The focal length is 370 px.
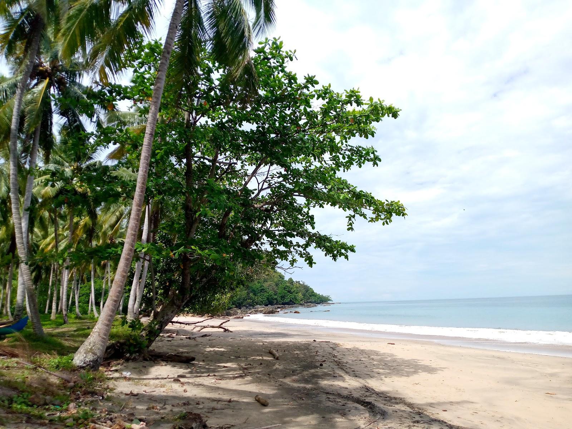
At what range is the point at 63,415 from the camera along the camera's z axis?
13.6ft

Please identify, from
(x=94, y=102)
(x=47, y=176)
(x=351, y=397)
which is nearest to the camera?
(x=351, y=397)

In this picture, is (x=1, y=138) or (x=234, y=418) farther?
(x=1, y=138)

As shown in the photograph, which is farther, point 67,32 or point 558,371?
point 558,371

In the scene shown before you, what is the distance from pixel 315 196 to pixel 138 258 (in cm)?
393

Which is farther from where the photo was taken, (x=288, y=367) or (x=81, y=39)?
(x=288, y=367)

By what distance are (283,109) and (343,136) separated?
1.68 meters

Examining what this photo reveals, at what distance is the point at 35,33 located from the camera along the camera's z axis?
1020 cm

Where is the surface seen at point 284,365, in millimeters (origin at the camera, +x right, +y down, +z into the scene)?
(-40, 3771, 9156)

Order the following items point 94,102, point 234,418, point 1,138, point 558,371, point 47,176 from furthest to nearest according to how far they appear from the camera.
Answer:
point 47,176 > point 1,138 > point 558,371 > point 94,102 > point 234,418

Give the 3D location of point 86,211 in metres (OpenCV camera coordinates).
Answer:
(-10.03, -0.13, 18.47)

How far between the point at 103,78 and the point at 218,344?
28.5 feet

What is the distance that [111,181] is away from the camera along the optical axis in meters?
7.86

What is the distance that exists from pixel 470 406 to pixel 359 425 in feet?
9.82

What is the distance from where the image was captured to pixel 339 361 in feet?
33.9

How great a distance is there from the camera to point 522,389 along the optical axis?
326 inches

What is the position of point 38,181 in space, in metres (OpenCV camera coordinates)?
(-10.02, -1.33, 14.91)

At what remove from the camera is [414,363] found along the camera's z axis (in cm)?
1101

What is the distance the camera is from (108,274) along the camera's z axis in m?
30.0

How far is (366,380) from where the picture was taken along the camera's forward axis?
8188mm

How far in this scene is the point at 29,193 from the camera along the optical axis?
11.7 m

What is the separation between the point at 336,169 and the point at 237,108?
9.85ft

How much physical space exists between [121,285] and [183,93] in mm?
4575
